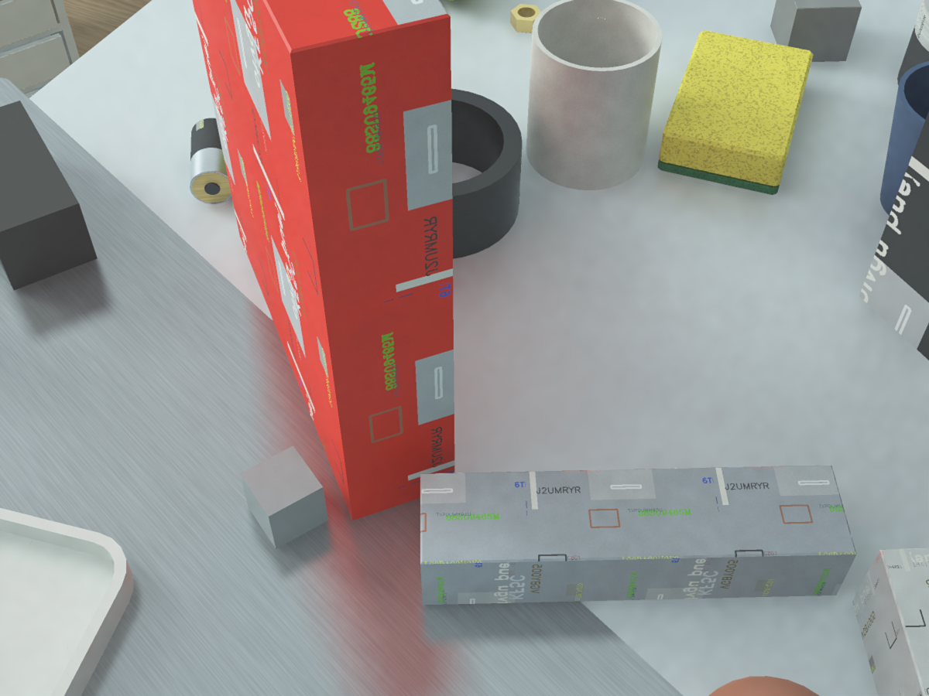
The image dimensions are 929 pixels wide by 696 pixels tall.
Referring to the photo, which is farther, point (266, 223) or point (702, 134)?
point (702, 134)

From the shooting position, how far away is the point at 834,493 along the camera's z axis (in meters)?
0.522

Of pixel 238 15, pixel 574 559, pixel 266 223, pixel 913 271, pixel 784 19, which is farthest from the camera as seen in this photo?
pixel 784 19

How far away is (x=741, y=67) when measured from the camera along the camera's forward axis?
2.429 feet

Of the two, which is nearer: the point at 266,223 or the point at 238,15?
the point at 238,15

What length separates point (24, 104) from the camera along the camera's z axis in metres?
0.763

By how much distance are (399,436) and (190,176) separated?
0.853 ft

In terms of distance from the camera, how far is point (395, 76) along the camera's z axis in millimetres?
376

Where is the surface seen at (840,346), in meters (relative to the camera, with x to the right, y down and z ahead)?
(0.202, -0.001, 0.628)

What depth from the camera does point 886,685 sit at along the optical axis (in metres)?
0.489

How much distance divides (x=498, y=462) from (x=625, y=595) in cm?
9.4

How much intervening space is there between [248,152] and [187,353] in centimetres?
14.4

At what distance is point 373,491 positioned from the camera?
0.544 m

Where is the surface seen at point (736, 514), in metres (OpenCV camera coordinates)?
(0.120, 0.073, 0.515)

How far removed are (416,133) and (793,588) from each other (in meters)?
0.275

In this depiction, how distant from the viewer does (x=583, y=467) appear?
0.577 meters

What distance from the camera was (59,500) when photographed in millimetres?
564
